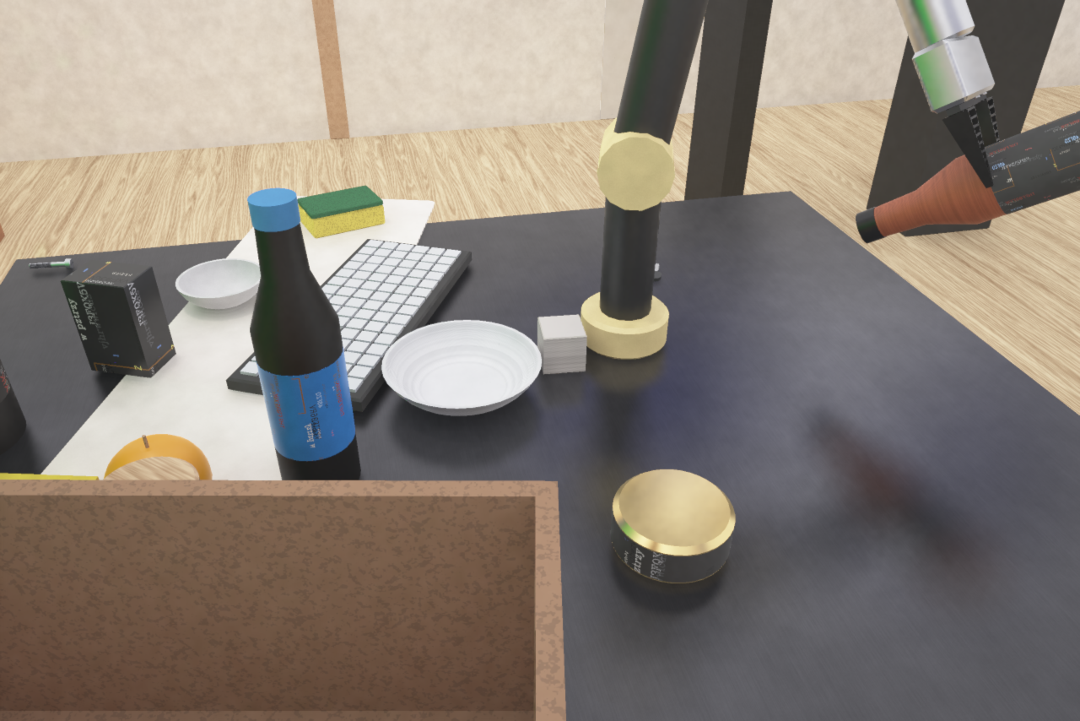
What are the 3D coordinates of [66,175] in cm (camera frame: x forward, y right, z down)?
(317.6, -181.9, -71.1)

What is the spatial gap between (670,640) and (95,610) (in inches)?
13.02

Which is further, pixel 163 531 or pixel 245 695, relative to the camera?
pixel 245 695

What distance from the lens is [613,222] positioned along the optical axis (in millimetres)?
739

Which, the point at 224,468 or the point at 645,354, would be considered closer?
the point at 224,468

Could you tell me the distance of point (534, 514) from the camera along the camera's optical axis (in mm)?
393

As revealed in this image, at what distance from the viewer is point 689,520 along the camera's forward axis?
1.852ft

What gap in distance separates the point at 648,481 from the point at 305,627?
263 millimetres

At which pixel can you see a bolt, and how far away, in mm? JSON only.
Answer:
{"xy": [54, 264], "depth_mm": 933}

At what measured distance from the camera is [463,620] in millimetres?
435

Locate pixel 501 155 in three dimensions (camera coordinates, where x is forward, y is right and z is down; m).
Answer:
(3.399, -0.158, -0.841)

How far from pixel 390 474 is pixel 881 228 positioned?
48.8cm

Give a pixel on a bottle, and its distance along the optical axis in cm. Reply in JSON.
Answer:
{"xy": [299, 350], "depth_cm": 55.0}

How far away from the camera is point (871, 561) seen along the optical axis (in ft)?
1.907

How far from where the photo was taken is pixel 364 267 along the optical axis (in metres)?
0.907

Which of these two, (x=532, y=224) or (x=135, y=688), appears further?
(x=532, y=224)

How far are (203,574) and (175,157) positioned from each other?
3344mm

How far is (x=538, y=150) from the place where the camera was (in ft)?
11.333

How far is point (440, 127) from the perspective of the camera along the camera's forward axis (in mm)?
3647
